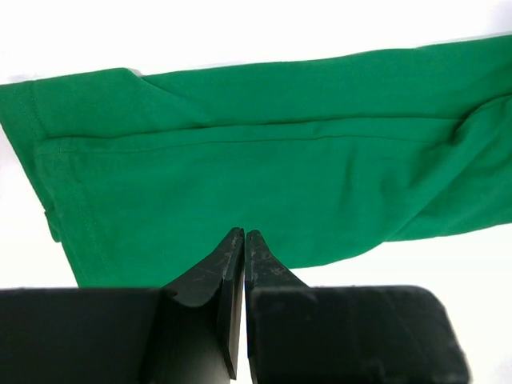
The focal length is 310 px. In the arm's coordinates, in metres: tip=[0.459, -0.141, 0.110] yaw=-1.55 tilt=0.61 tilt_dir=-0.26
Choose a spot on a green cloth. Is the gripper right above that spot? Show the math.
Green cloth: pixel (338, 156)
Spot straight below the gripper: (228, 185)
Error right in the image: about 0.082 m
Error up in the image: about 0.017 m
Image right, in the arm's axes = (cos(yaw), sin(yaw)) = (cos(-1.55), sin(-1.55)) = (0.021, -1.000)
Image up, in the arm's axes = (-sin(yaw), cos(yaw)) = (1.000, 0.021)
Move = error right * image right + error up * image up = 0.082 * (0.021, -1.000) + 0.017 * (1.000, 0.021) = (0.019, -0.082) m
New position = tip + move = (0.459, -0.141) + (0.019, -0.082) = (0.478, -0.223) m
Length of the move = sqrt(0.019^2 + (-0.082)^2) = 0.084 m
Lined up (within 0.02 m)? 0.084 >= 0.02, so no
